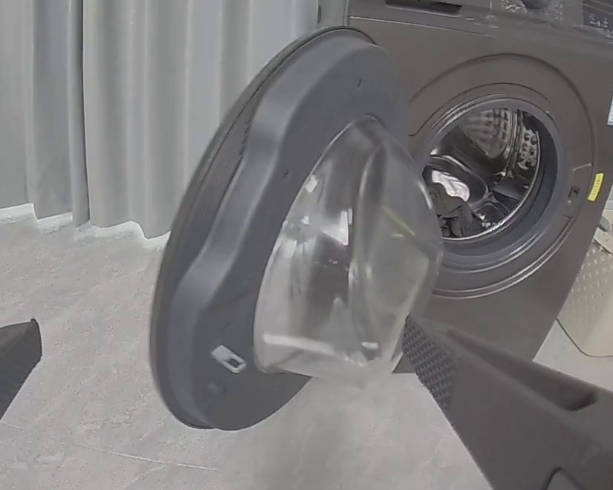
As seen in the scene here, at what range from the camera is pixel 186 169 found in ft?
3.767

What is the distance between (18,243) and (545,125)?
140.1cm

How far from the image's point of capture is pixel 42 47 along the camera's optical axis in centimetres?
83.6

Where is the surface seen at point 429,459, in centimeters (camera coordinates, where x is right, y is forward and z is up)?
(24.5, 74.0, -41.9)

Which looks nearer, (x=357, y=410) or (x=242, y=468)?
(x=242, y=468)

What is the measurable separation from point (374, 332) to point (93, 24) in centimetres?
103.0

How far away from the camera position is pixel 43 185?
42.02 inches

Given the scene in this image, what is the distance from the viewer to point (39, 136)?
0.976m

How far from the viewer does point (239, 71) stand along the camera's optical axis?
39.58 inches

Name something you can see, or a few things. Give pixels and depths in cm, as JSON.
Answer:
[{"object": "open door", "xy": [274, 233], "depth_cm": 29.7}]

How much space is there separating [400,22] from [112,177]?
97.6 cm

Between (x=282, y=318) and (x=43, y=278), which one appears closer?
(x=282, y=318)

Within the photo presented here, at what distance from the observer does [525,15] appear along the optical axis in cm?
51.0

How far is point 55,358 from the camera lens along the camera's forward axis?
0.742m

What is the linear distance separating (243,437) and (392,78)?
2.177 ft

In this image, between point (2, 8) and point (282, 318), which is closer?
point (282, 318)

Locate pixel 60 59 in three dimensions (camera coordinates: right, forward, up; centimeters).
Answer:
(-71.7, 88.3, 52.1)

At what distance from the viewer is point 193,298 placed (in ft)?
0.849
